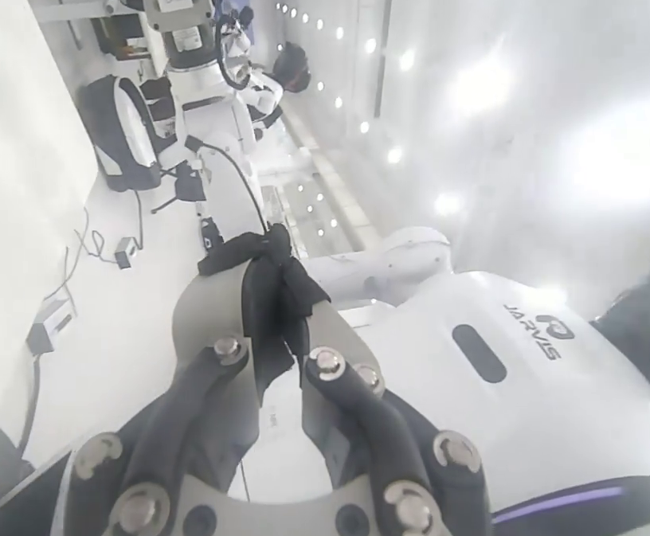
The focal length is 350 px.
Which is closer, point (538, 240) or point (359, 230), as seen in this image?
point (538, 240)

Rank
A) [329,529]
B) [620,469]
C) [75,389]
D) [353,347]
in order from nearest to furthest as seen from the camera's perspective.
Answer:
[329,529] < [353,347] < [620,469] < [75,389]

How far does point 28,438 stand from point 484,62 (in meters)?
5.387

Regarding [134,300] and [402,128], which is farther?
[402,128]

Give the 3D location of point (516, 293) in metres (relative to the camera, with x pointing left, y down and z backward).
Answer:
(-0.213, 0.029, -0.431)

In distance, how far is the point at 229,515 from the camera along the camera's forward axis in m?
0.058

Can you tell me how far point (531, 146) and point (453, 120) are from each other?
3.744 feet

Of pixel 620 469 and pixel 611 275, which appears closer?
pixel 620 469

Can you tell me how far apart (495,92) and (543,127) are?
0.745 m

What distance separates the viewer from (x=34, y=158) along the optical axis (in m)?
0.439

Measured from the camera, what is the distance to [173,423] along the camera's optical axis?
70 mm

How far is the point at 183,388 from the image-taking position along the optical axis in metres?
0.079

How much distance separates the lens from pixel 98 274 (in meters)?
1.967

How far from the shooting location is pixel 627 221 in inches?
145.90

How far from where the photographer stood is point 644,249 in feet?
11.933

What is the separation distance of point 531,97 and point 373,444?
4.985 metres

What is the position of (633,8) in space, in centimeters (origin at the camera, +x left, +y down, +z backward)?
(-254.3, -217.0, -331.3)

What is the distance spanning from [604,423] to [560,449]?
0.157ft

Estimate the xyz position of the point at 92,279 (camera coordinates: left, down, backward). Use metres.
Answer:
(1.339, 0.064, -1.885)

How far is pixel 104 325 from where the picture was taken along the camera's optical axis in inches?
76.37

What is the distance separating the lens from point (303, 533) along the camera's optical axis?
0.057m

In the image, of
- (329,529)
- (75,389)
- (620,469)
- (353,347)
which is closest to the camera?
(329,529)

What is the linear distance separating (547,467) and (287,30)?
7.784 meters
